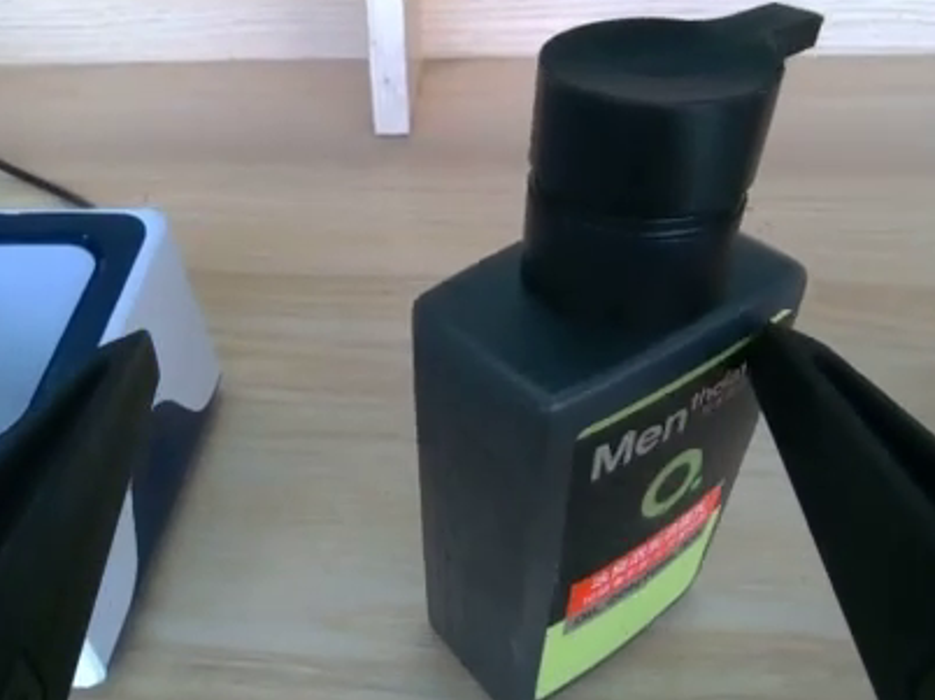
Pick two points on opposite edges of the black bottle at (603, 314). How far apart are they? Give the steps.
True size ≈ 13.0 cm
Edge pixels: (475, 672), (708, 22)
Size in pixels = sqrt((708 - 475)^2 + (672 - 22)^2) = 690 px
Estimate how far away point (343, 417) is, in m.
0.23
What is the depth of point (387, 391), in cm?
23.8
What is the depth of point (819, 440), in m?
0.10
